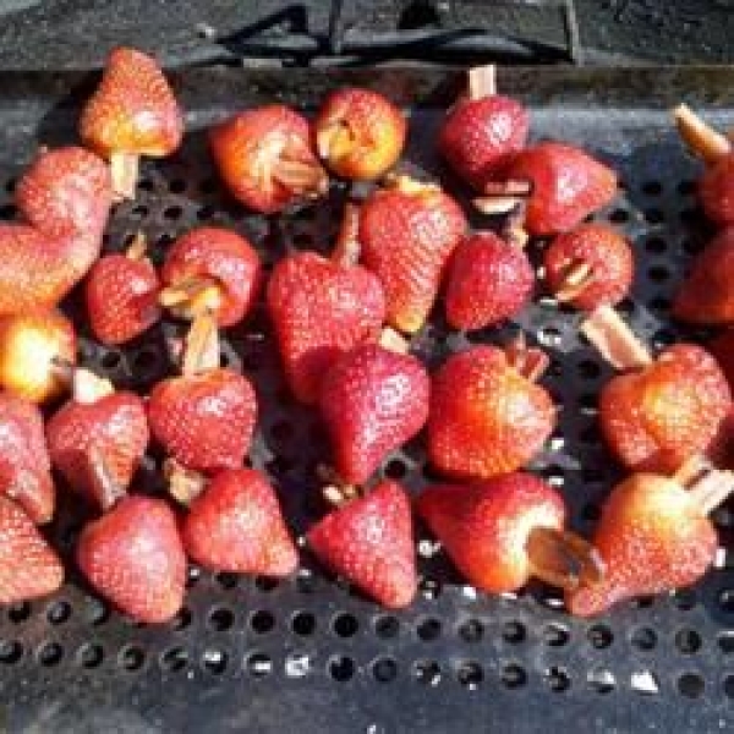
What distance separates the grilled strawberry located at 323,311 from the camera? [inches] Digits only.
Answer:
24.0
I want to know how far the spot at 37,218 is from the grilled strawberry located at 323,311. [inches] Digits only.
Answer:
3.9
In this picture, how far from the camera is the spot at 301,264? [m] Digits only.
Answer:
0.614
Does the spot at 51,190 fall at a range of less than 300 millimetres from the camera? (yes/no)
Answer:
no
